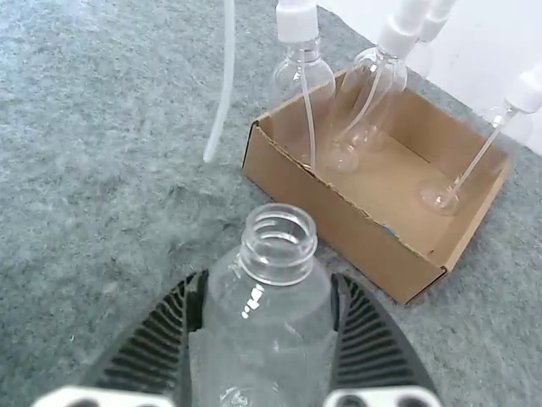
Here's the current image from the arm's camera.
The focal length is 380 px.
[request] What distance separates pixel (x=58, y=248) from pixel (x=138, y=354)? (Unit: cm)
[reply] About 18.3 centimeters apart.
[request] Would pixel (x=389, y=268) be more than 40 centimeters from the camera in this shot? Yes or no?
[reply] No
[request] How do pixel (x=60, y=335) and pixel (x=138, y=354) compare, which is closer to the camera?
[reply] Pixel (x=138, y=354) sits closer.
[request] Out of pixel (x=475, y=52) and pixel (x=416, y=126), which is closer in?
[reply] The closer one is pixel (x=416, y=126).
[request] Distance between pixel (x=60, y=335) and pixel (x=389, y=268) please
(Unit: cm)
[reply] I get 20.5 centimeters.
